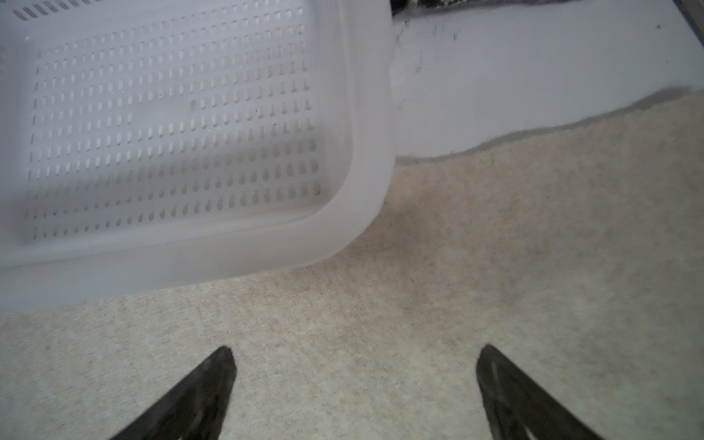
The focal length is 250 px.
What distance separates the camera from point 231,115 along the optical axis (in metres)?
0.204

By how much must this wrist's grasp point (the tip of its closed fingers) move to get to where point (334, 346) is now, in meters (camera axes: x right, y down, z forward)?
(-0.011, 0.032, 0.076)

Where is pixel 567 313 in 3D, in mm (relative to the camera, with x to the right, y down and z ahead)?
(143, 58, 162)

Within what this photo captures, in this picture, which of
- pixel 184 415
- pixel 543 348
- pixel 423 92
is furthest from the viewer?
pixel 423 92

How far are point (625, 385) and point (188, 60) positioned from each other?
1.283 feet

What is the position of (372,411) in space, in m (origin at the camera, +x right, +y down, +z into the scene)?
(0.015, 0.120, 0.164)

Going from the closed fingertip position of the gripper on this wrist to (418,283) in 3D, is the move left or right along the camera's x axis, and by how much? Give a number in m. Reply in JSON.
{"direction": "right", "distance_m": 0.047}

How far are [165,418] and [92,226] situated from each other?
21.5 cm

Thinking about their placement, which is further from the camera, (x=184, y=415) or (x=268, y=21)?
(x=268, y=21)

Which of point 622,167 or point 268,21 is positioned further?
point 268,21

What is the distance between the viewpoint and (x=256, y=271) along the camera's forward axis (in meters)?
0.089

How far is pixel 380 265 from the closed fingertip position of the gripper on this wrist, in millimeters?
87

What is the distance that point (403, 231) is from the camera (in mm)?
179

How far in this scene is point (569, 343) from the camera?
16.0 cm

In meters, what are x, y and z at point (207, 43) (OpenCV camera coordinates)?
(-0.124, -0.143, 0.215)

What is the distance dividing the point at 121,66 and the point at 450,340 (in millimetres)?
344

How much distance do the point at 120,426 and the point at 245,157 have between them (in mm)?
204

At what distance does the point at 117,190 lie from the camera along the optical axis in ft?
0.668

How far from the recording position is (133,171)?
0.205 metres

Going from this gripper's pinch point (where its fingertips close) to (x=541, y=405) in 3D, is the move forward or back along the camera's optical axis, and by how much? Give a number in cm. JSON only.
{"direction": "back", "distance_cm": 3.2}

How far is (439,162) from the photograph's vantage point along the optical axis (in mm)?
184

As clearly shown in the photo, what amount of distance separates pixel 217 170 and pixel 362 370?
17.8 centimetres

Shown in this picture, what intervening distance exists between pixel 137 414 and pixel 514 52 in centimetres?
37.7

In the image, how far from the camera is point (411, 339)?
0.552 ft

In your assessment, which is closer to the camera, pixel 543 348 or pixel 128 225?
pixel 543 348

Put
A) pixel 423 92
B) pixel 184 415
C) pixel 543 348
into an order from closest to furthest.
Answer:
pixel 184 415
pixel 543 348
pixel 423 92

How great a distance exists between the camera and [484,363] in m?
0.087
